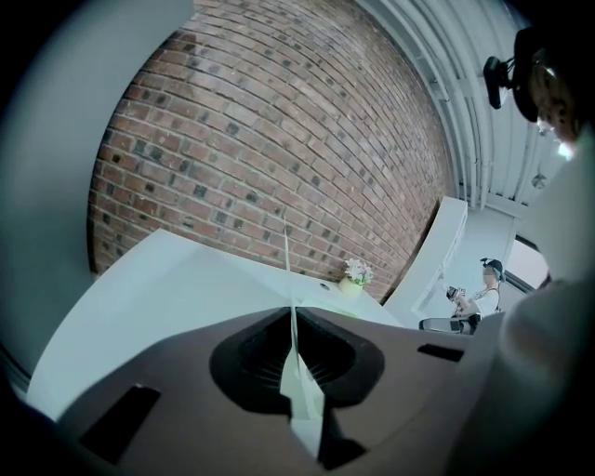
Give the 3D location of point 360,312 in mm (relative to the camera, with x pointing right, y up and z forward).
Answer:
(297, -340, 554)

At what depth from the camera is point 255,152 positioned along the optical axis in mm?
421

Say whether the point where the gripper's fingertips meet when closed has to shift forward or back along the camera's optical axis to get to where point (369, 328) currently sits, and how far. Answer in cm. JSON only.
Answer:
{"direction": "back", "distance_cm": 4.2}

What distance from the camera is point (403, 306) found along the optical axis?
102.3 cm

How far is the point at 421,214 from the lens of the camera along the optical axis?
982 millimetres

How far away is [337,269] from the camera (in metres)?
0.785

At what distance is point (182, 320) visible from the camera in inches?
7.55

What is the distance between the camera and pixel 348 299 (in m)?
0.634

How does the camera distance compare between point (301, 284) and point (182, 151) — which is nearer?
point (182, 151)

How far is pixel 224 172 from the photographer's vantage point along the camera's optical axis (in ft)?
1.346

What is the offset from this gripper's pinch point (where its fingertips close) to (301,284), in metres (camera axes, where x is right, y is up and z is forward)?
(0.023, -0.144, 0.468)

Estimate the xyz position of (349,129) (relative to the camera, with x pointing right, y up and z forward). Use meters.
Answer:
(0.238, 0.469, 0.498)

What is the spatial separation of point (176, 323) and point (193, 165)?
439 mm

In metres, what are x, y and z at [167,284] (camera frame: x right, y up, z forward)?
(-0.274, -0.101, 0.235)

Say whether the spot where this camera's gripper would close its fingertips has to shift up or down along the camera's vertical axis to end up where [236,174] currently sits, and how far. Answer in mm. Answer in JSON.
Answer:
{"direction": "up", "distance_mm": 266}

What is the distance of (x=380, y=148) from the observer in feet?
1.930

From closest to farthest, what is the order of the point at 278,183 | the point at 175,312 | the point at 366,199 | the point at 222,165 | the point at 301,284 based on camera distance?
1. the point at 175,312
2. the point at 222,165
3. the point at 278,183
4. the point at 301,284
5. the point at 366,199

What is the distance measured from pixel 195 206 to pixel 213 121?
0.289 metres

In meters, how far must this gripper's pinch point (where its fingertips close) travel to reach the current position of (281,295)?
0.356

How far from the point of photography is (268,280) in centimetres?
48.0

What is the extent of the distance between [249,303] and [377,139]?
2.909 ft

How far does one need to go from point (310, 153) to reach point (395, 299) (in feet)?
4.678

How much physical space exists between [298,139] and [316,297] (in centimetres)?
60.4

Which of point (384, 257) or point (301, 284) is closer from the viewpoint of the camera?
point (301, 284)

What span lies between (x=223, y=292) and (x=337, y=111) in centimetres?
76.5

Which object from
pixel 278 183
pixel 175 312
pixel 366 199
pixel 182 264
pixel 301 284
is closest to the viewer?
pixel 175 312

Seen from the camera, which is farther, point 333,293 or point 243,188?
point 333,293
